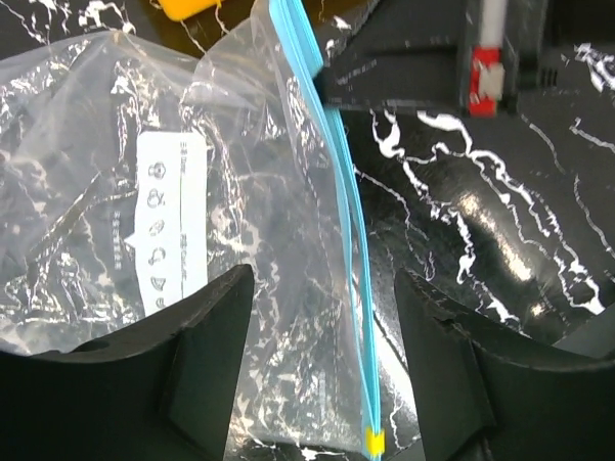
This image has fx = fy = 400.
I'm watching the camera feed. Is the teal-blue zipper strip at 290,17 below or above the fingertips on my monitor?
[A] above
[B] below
[A]
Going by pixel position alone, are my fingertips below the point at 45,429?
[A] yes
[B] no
[B]
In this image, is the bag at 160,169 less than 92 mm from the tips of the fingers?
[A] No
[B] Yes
[A]
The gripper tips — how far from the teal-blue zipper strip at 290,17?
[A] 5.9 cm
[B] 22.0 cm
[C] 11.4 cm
[C]
